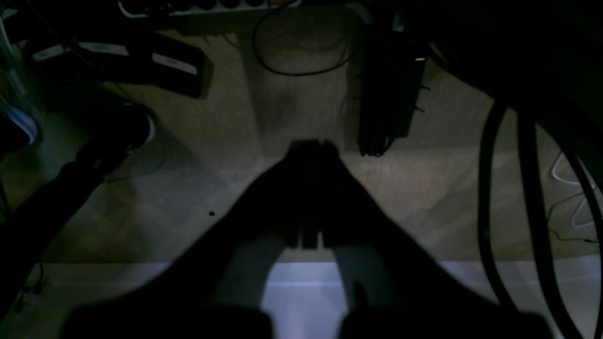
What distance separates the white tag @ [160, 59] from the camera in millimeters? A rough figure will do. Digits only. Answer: 556
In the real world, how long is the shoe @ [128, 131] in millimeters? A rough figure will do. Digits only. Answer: 198
